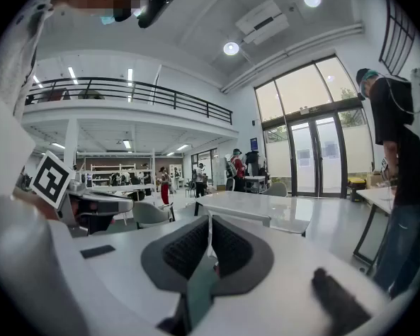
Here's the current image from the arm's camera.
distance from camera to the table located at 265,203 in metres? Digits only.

0.9

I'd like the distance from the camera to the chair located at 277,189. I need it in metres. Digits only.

1.6

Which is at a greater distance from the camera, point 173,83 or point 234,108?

point 234,108

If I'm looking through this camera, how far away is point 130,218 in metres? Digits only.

2.1

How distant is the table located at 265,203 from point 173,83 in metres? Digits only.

4.5

